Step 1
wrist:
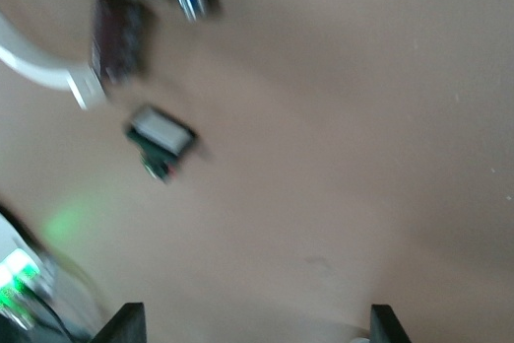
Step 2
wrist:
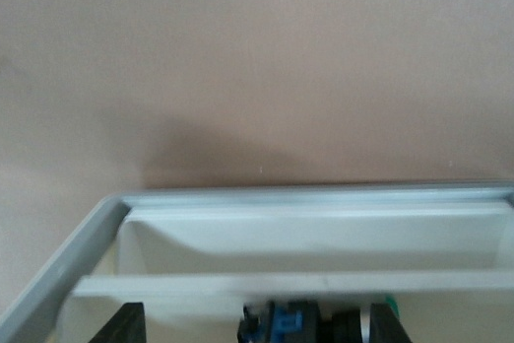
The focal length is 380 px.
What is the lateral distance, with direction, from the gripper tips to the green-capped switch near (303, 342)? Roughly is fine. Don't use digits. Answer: Right: twenty millimetres
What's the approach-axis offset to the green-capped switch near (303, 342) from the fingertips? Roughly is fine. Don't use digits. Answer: Six millimetres
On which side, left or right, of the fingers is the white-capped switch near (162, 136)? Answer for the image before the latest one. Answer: Left
